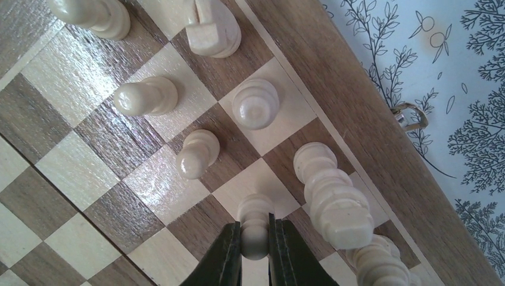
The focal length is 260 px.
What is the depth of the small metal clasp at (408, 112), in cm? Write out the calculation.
Real span ≈ 1.4 cm
Edge pixels: (402, 103), (418, 128)
Span in the image = sqrt((418 - 402)^2 + (128 - 103)^2) = 30 px
Distance = focal length * real span / span in the image = 260 * 1.4 / 30 = 12.1 cm
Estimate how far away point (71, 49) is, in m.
0.104
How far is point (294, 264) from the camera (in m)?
0.062
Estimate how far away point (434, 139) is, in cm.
13.3
